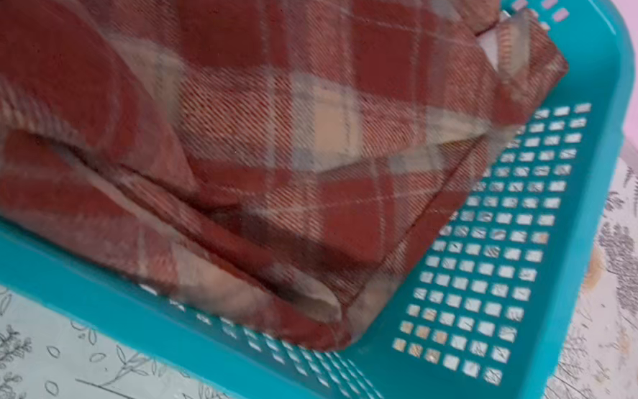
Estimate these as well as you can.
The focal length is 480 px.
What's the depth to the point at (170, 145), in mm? about 190 mm
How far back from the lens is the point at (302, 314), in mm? about 230 mm
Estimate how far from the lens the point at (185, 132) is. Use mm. about 218 mm
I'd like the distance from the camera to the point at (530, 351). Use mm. about 218 mm
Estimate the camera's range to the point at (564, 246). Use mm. about 231 mm
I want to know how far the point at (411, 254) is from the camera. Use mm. about 283 mm
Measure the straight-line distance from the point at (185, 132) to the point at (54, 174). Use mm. about 73 mm
